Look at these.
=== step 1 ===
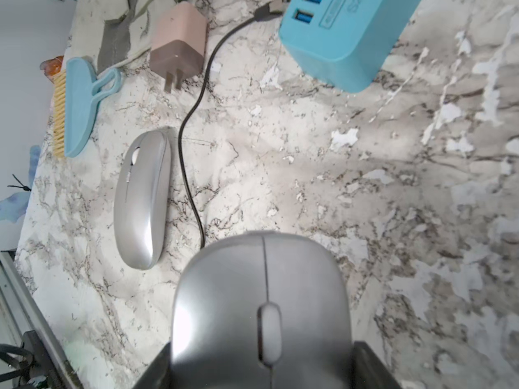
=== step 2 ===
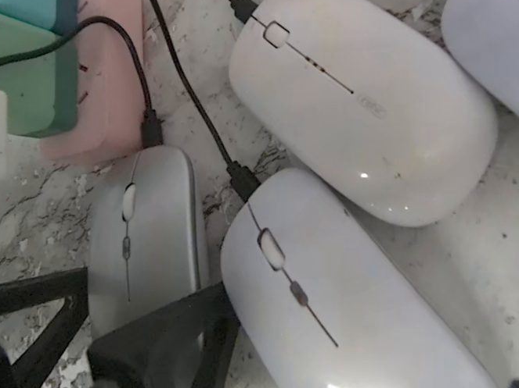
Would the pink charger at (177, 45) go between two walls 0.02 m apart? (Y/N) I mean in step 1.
N
